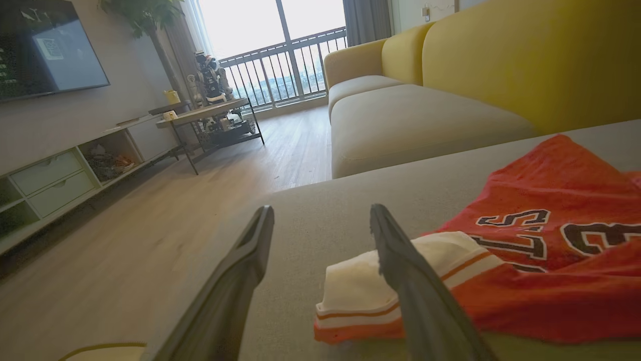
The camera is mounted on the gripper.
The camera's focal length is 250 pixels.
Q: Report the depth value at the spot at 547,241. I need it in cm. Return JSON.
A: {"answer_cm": 20.6}
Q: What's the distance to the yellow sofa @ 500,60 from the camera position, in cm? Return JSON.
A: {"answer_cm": 78.6}
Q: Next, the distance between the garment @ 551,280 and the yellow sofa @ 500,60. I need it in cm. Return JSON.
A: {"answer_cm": 89.7}
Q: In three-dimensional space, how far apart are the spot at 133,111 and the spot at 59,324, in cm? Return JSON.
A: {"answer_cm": 241.1}
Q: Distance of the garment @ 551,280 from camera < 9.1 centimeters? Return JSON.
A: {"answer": false}
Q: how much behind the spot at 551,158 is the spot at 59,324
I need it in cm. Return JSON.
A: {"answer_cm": 56.1}
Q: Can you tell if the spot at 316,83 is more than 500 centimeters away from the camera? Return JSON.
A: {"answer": false}
